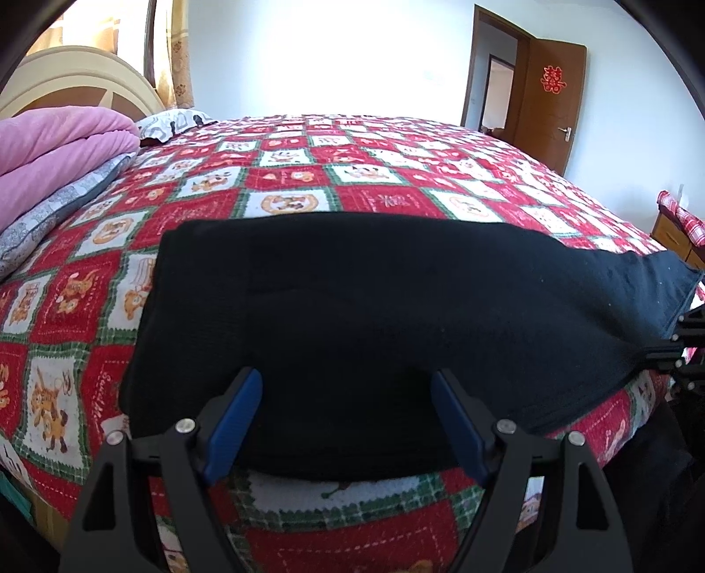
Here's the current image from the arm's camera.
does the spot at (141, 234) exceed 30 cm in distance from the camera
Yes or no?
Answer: No.
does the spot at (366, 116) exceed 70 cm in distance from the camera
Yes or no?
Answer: Yes.
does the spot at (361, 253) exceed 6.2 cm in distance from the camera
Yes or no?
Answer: Yes.
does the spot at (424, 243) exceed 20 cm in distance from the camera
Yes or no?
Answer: No.
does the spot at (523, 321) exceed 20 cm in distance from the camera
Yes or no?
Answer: No.
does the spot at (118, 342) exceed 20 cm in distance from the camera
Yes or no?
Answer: No.
